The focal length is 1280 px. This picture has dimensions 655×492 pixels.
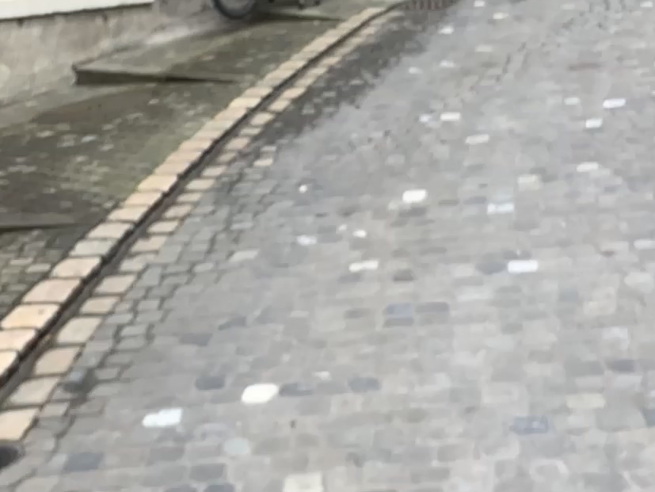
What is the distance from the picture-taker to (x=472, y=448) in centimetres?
314

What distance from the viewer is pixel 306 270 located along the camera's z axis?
4.48 meters

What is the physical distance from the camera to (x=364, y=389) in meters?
3.53

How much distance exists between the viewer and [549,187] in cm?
496

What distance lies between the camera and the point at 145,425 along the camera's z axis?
11.5 ft

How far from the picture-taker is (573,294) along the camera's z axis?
3.96m

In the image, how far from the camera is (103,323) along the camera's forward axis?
4.26m
